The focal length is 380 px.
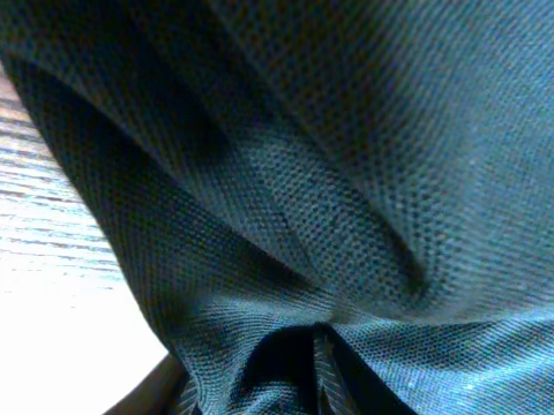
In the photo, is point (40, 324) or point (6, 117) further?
point (40, 324)

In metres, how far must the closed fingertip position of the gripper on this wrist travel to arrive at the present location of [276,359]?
0.006

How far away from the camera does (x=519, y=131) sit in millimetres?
67

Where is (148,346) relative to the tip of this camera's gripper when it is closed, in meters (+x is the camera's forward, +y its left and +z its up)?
(0.001, 0.030, -0.002)

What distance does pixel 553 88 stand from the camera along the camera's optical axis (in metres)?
0.064

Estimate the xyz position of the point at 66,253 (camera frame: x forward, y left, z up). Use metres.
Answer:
(0.072, 0.042, -0.009)

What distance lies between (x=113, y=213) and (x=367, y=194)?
43 mm

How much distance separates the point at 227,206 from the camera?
0.211 feet

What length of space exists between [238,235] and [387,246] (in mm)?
27

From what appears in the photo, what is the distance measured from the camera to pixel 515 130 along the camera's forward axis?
0.066 meters

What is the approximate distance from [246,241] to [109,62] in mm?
37

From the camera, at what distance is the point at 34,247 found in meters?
0.070

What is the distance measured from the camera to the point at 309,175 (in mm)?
62

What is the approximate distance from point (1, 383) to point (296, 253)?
9.1cm

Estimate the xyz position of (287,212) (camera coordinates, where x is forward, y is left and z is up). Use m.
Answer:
(0.065, -0.002, -0.001)

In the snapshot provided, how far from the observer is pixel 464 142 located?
0.202 feet

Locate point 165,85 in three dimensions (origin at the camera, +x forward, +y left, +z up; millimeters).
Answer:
(54, 16, 18)

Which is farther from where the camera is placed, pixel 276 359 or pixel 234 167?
pixel 276 359

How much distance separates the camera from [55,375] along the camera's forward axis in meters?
0.098

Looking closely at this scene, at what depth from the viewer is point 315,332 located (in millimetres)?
89

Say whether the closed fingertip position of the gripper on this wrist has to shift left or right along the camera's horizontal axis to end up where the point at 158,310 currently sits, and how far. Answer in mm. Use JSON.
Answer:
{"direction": "left", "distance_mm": 19}

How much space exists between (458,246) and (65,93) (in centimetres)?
6.8
